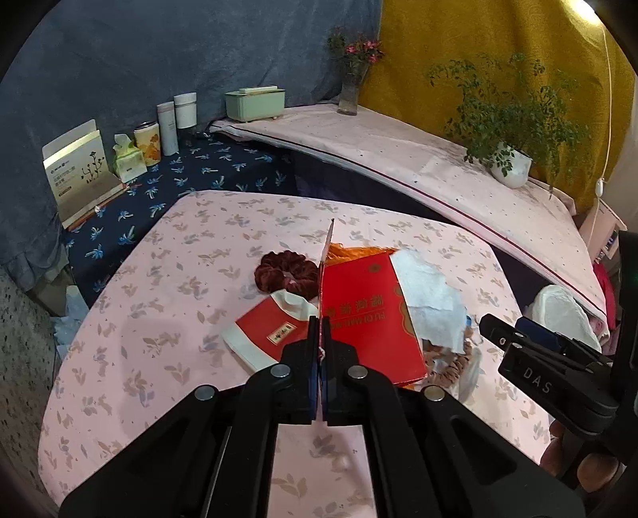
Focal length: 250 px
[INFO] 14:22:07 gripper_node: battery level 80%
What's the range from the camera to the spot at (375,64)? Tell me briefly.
0.889 m from the camera.
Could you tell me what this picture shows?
A black gripper reaches over a pink leaf-patterned table holding red printed items, a scrunchie and crumpled white material, with plants and containers on surfaces behind it.
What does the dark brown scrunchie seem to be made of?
Fabric
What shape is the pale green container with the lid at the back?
Rectangular, like a box
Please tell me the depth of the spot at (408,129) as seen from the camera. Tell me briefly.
About 0.936 m.
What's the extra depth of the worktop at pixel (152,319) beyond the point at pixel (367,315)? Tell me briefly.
By about 0.120 m.
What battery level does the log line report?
The log line reports a battery level of 80%.
